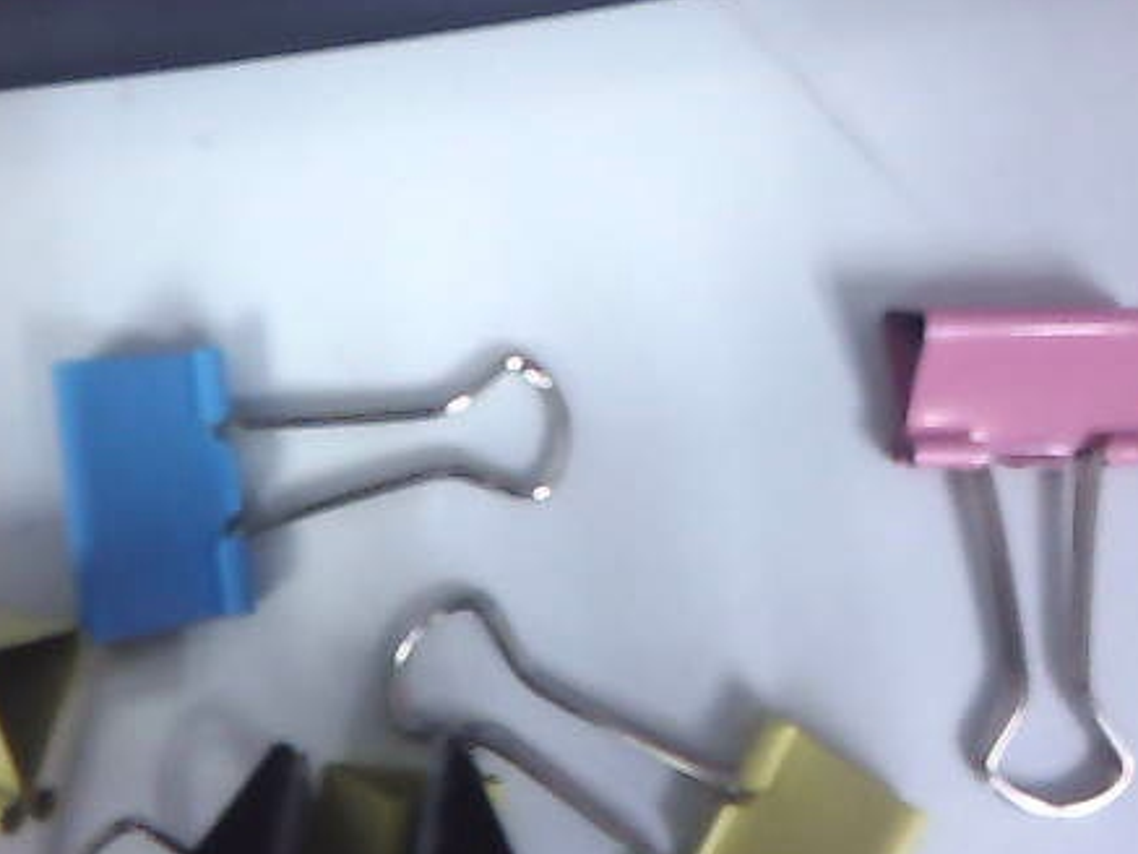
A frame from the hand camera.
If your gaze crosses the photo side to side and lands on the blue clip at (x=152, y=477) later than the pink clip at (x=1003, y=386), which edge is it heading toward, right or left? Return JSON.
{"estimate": "left"}
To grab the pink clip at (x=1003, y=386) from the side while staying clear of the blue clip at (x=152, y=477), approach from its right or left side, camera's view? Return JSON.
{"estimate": "right"}
